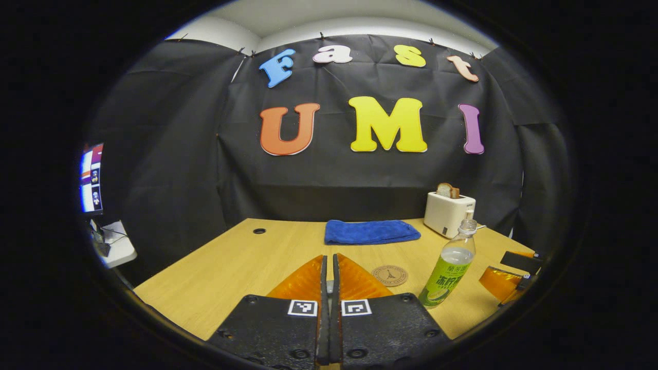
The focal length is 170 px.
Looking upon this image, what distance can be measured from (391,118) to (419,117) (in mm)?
134

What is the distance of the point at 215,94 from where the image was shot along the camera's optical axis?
612 millimetres

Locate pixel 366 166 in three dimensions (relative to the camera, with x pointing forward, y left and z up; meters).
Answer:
(0.652, -0.157, 0.096)

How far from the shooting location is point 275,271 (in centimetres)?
33.1

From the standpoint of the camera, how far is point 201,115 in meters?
0.57

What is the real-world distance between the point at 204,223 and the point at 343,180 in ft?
2.39

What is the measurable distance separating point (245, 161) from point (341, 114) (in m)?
0.52

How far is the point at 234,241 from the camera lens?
0.47 meters

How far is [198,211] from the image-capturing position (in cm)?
60.1

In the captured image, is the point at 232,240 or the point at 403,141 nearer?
the point at 232,240

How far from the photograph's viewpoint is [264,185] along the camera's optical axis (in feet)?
2.36

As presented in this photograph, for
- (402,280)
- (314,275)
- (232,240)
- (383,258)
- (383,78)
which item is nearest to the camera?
(314,275)

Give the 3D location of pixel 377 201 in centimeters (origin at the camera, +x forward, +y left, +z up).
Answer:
(65.5, -20.4, -6.8)

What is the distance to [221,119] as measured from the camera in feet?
2.28

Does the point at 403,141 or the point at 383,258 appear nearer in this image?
the point at 383,258

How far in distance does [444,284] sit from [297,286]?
0.20m

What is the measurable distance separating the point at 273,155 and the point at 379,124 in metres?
0.50

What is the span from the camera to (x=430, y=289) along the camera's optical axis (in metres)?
0.16

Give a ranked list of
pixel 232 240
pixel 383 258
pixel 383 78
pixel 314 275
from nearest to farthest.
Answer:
pixel 314 275 < pixel 383 258 < pixel 232 240 < pixel 383 78

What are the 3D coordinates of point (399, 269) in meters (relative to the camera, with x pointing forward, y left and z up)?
(0.322, -0.172, -0.227)

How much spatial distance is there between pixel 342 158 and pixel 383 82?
482mm

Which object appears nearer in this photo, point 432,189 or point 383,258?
point 383,258

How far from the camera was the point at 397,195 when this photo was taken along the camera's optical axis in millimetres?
638
